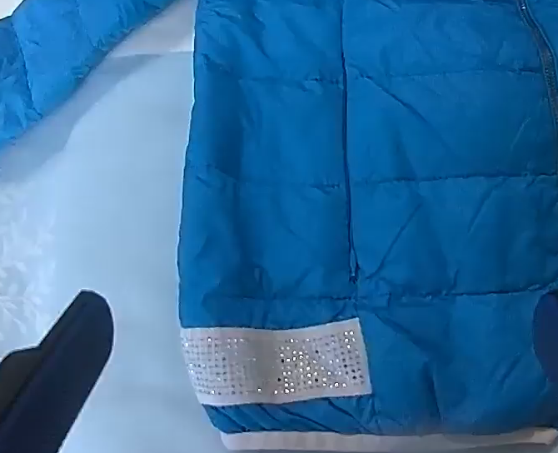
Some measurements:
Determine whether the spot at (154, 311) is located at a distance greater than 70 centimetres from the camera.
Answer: No
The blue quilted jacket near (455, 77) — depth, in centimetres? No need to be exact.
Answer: 29 centimetres
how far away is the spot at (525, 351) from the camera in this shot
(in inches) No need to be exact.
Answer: 10 inches
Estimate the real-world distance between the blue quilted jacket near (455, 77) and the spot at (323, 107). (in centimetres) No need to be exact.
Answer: 9 centimetres
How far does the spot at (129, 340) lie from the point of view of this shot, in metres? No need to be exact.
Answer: 0.32 metres
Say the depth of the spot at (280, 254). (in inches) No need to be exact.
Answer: 12 inches
